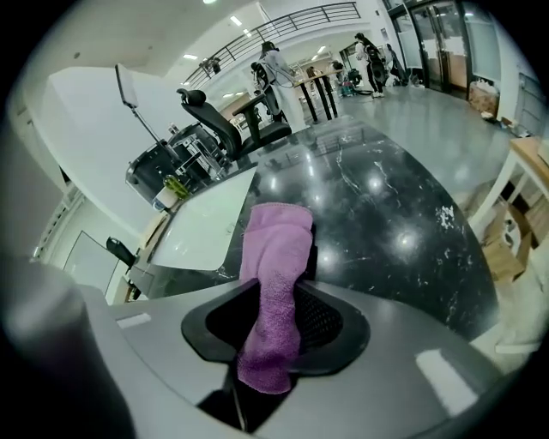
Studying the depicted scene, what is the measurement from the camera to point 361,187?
0.136 metres

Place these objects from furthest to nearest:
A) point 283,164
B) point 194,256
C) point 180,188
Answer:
point 180,188 > point 283,164 > point 194,256

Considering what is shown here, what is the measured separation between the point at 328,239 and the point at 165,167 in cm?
161.2

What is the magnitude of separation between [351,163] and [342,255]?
14.0 cm

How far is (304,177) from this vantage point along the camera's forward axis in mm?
200

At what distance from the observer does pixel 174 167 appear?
3.783 feet

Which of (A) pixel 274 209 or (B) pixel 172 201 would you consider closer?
(A) pixel 274 209

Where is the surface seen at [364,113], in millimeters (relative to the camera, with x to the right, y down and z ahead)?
(1484, -1685, 1561)

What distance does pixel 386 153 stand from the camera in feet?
0.479

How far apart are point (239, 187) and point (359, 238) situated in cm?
28.2

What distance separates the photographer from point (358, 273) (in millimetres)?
88

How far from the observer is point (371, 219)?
109 millimetres

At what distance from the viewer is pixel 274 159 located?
310 mm

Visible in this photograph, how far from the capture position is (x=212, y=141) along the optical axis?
1844 millimetres

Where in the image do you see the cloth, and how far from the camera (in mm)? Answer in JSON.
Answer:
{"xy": [277, 249], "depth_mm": 109}

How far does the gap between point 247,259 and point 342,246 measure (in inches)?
3.58

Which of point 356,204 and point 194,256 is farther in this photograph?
point 194,256

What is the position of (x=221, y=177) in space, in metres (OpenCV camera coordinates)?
(-0.188, -0.131, 0.427)
